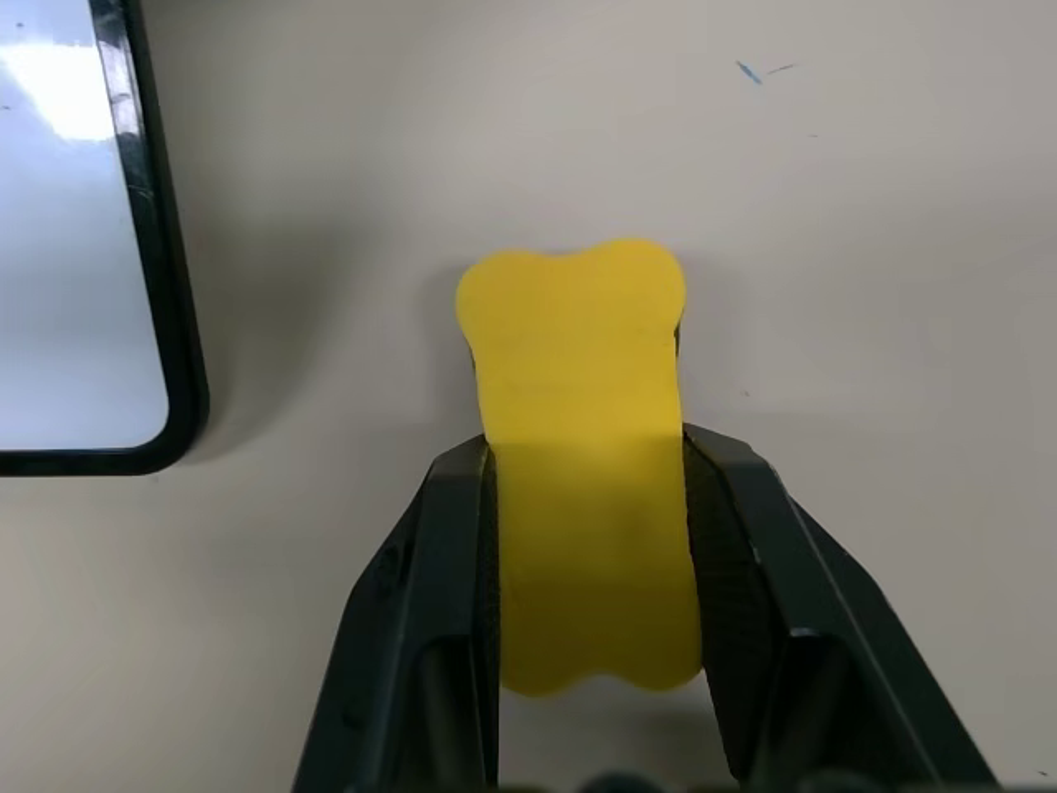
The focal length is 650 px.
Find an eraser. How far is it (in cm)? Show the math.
Position in the image: (582, 455)
Edges: (568, 255), (587, 676)
Apparent span = √((587 - 568)² + (676 - 255)²) = 421 px
Physical span ≈ 5.7 cm
Distance from the camera = focal length × physical span / apparent span = 650 × 5.7 / 421 = 8.8 cm
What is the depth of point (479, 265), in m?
0.09
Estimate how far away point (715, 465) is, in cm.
7.7
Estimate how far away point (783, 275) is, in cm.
10.5
